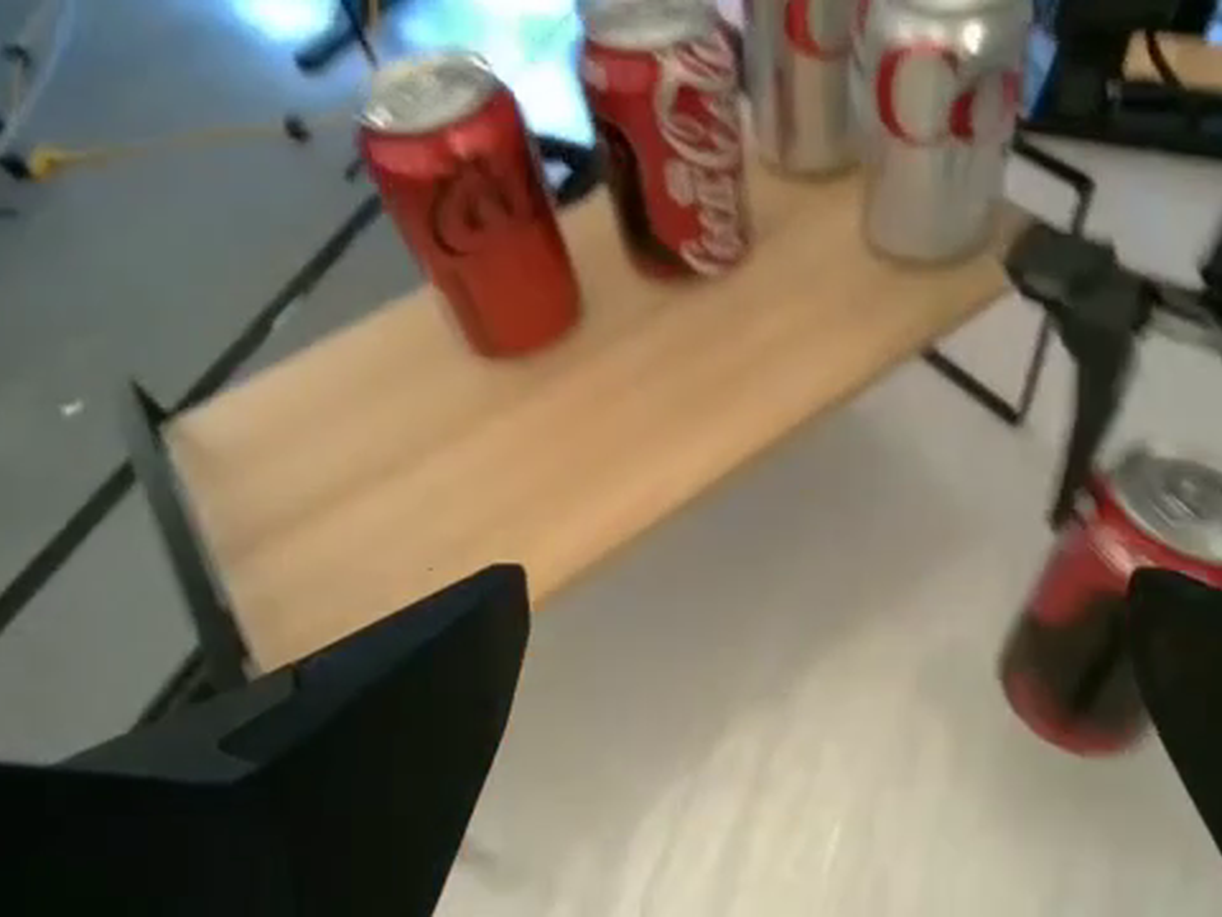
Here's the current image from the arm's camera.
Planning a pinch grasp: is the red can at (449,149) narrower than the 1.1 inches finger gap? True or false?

false

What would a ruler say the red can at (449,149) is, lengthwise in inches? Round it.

5 inches

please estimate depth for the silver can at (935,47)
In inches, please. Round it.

12 inches

